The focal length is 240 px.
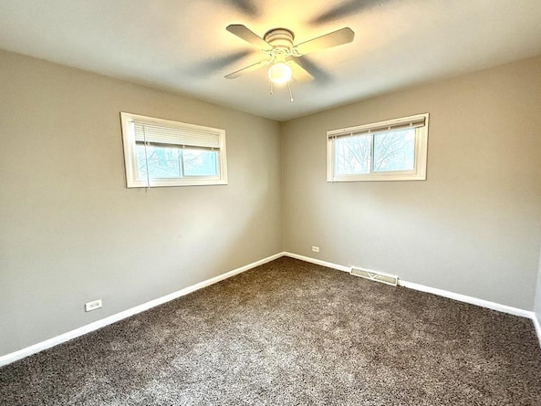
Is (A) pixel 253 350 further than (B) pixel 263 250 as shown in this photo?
No

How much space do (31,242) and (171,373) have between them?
5.02 ft

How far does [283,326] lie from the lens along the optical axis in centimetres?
224

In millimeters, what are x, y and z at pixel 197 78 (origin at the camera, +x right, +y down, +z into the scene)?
(-725, -1225, 2378)

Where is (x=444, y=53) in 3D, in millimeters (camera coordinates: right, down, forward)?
(1438, -1234, 2026)

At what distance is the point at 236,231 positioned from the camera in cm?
352

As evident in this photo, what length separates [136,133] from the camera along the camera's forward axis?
245 centimetres

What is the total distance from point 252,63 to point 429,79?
6.15 feet

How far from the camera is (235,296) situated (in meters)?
2.85

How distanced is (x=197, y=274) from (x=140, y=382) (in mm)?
1481

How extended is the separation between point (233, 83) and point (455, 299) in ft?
10.9

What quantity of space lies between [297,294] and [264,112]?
2.57 meters

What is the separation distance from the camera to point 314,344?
197 centimetres

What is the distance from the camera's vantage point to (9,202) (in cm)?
180

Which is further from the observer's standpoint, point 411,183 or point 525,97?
point 411,183

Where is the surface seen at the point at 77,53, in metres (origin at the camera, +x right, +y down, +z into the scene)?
(-1.50, -1.16, 1.85)

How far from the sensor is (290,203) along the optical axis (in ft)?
13.6

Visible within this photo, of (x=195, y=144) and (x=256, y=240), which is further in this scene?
(x=256, y=240)

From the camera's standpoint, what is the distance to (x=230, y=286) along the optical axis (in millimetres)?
3102

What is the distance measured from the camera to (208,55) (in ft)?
6.40

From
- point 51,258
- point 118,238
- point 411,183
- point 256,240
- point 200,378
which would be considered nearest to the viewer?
point 200,378

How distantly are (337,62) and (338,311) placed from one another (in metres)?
2.38

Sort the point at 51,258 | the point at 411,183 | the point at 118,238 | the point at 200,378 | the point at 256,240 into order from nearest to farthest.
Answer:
the point at 200,378, the point at 51,258, the point at 118,238, the point at 411,183, the point at 256,240
